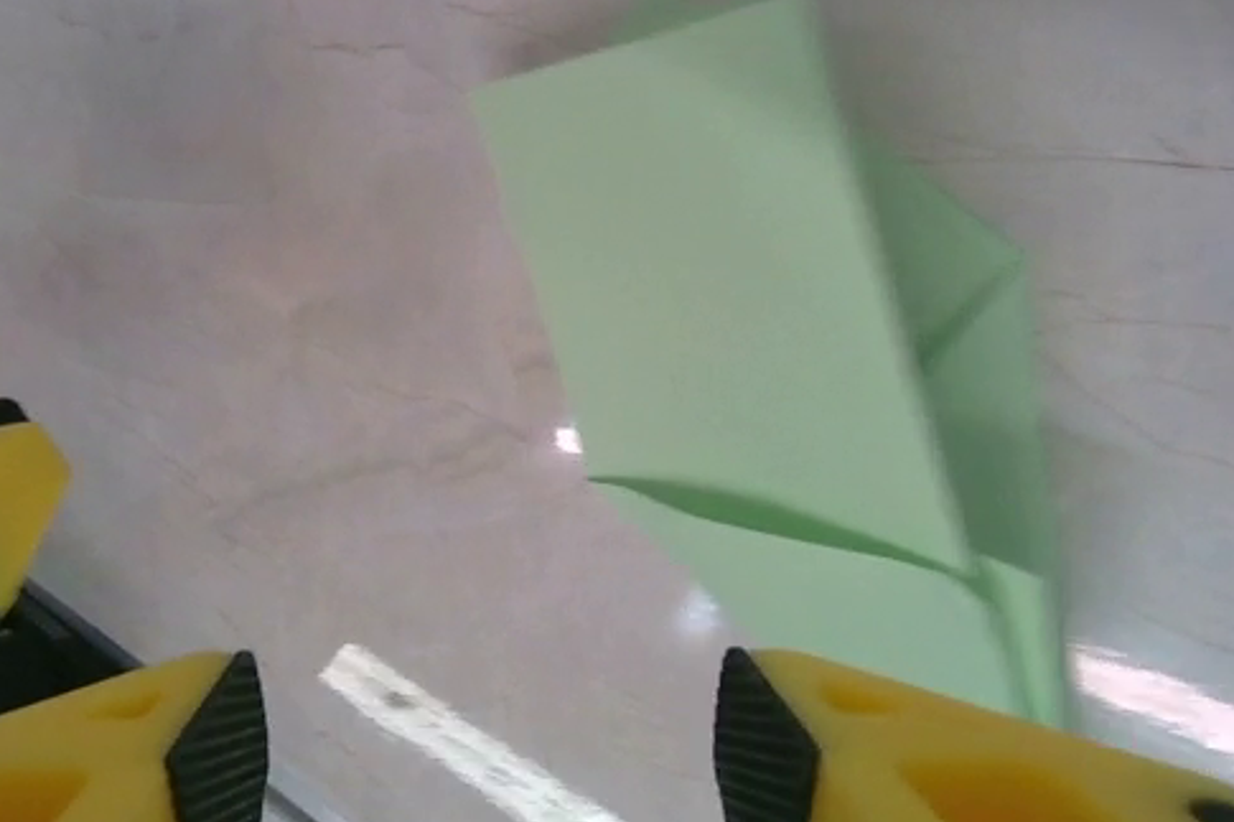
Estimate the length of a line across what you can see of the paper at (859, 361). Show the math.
Physical span ≈ 10.0 cm
Opposite edges: (585, 449), (1026, 308)
Apparent span = sqrt((1026 - 585)^2 + (449 - 308)^2) = 463 px
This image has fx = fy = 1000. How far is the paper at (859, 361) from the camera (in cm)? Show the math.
Depth = focal length * physical span / apparent span = 1000 * 10.0 / 463 = 21.6 cm
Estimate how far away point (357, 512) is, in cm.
28.8
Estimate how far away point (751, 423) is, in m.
0.22
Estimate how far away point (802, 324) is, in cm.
21.0
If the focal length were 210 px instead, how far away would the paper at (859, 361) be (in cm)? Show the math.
Depth = focal length * physical span / apparent span = 210 * 10.0 / 463 = 4.5 cm
